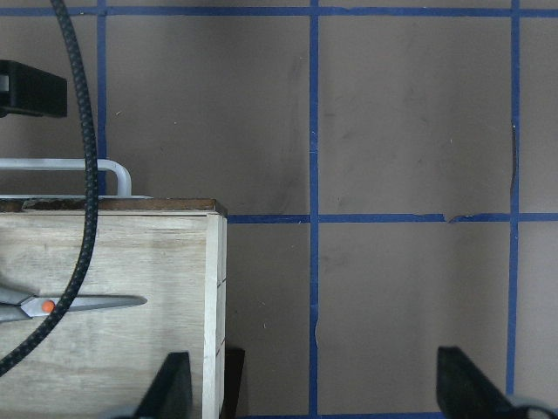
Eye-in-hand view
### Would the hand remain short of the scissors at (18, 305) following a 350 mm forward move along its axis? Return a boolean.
false

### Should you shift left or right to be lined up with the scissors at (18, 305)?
left

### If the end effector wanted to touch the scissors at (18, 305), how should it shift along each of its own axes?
left 238 mm; down 42 mm; forward 179 mm

